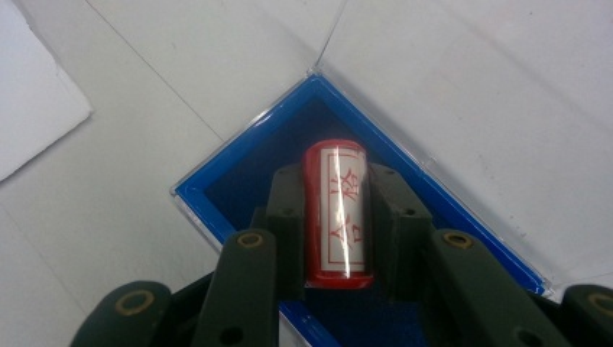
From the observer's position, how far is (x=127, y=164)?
0.483ft

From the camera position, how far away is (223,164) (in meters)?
0.132

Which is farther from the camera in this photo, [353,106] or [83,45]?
[83,45]

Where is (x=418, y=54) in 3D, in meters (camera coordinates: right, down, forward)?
(0.061, -0.064, 0.169)

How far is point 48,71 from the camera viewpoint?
0.513ft

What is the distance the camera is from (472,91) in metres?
0.165

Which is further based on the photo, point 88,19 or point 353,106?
point 88,19

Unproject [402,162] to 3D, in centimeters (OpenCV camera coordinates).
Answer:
(4.2, -0.4, 13.5)

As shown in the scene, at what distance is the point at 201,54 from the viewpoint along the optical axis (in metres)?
0.164

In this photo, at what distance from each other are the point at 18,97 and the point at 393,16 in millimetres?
197

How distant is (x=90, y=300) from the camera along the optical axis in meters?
0.131

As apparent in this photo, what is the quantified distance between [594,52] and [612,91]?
0.080ft

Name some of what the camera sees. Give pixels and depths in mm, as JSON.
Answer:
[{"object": "red cylindrical stamp", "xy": [336, 210], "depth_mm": 86}, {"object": "blue ink pad tray", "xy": [239, 169], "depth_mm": 133}]

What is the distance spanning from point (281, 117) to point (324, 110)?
20 millimetres

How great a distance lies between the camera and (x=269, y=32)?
0.557ft

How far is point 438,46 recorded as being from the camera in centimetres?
17.1

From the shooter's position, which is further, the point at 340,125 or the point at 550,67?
the point at 550,67

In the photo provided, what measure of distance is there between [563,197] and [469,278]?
0.440 ft
